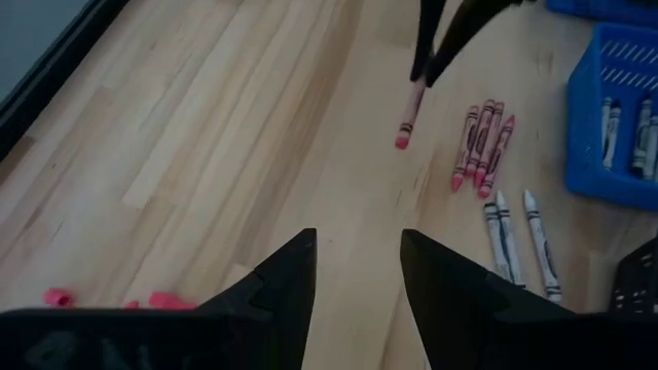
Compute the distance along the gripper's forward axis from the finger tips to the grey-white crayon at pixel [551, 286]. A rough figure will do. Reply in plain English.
The grey-white crayon at pixel [551, 286]: 12 cm.
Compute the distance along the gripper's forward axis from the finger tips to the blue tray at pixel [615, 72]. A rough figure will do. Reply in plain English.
The blue tray at pixel [615, 72]: 24 cm.
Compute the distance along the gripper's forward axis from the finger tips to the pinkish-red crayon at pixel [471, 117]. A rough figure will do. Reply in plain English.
The pinkish-red crayon at pixel [471, 117]: 23 cm.
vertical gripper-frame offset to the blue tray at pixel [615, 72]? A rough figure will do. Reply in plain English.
Approximately 5 cm up.
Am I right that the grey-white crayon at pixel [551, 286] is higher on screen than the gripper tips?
No.
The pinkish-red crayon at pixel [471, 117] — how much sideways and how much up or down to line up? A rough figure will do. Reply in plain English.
Approximately 12 cm to the right and 1 cm up.
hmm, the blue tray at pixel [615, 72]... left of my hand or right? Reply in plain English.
Right, that's it.
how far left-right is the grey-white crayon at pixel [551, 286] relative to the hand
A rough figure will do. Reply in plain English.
My estimate is 16 cm to the right.
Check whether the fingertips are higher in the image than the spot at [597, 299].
Yes.
